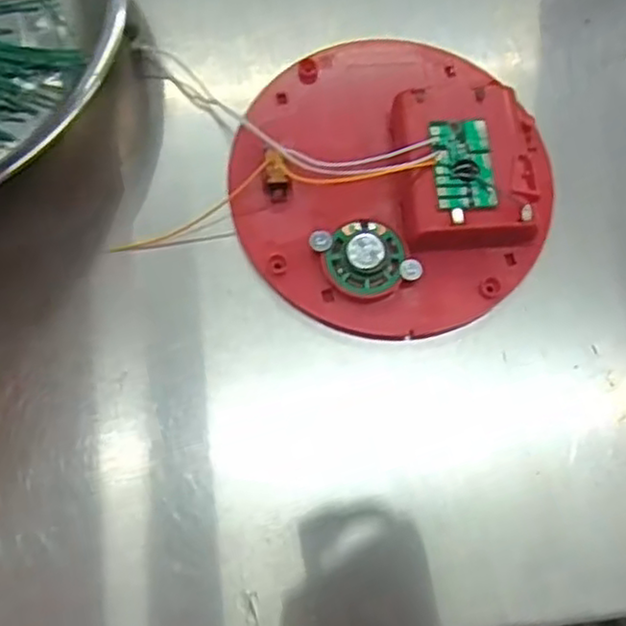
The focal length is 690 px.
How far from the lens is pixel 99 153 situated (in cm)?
31.9

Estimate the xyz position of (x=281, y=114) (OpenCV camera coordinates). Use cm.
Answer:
(-1.2, -7.8, 27.4)

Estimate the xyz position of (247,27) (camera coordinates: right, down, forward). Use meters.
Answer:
(-0.027, -0.120, 0.296)

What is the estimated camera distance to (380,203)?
0.264 m

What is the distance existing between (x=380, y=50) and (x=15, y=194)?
170 millimetres

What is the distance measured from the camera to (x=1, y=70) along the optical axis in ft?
0.931

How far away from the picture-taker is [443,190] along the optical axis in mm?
245

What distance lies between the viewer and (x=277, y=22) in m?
0.299

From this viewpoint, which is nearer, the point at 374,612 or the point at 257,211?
the point at 257,211

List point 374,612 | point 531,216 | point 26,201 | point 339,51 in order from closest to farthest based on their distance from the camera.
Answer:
1. point 531,216
2. point 339,51
3. point 26,201
4. point 374,612

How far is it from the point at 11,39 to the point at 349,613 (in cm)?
38.0

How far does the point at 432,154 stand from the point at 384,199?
0.085 ft

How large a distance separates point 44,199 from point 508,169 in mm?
203

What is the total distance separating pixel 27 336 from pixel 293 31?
0.601ft

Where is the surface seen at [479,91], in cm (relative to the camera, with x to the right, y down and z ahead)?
(6.3, -8.4, 26.1)

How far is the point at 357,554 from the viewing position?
465mm

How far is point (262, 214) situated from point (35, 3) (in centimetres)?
14.0

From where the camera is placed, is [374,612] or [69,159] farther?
[374,612]

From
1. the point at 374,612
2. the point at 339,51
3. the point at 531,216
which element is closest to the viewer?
the point at 531,216

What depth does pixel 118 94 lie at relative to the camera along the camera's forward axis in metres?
0.312

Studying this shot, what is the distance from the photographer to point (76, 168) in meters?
0.319

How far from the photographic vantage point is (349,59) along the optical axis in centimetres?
28.4
